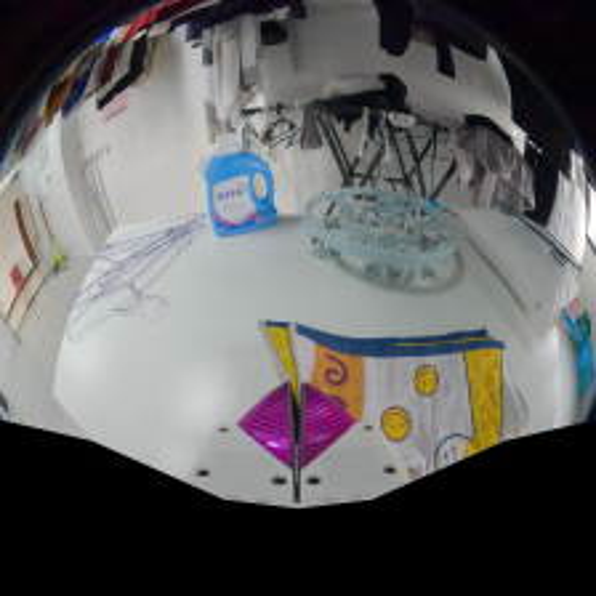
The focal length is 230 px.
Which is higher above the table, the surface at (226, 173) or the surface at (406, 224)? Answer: The surface at (226, 173) is higher.
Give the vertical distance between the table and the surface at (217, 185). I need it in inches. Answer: Its height is 4.9 inches.
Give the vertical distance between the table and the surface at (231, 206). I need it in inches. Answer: It's 2.8 inches up.
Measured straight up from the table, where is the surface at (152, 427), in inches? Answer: It's 0.0 inches up.
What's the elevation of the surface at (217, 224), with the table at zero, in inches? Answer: Its height is 1.3 inches.
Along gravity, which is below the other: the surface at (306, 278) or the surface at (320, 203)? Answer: The surface at (306, 278) is lower.
